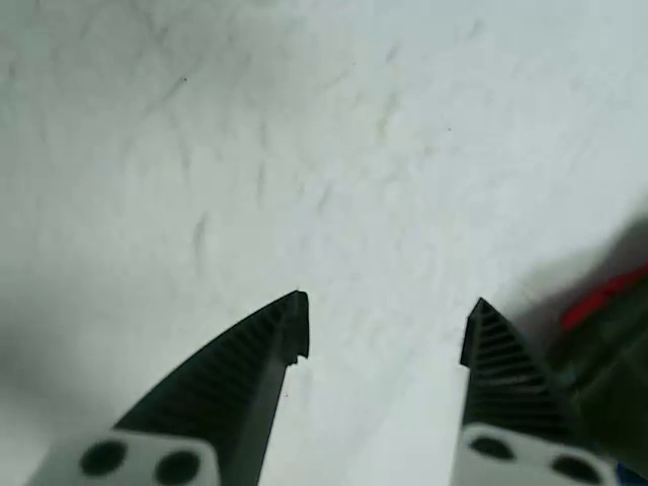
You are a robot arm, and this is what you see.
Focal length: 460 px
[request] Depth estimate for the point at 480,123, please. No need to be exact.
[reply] 24 cm
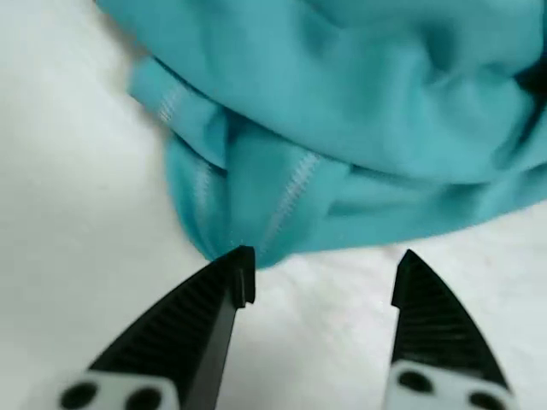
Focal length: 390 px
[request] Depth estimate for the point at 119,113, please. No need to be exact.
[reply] 16 cm
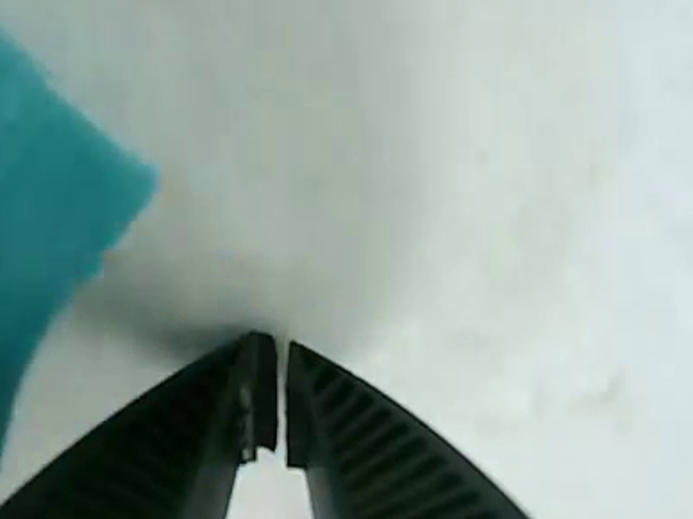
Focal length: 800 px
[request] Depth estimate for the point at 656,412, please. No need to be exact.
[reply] 14 cm
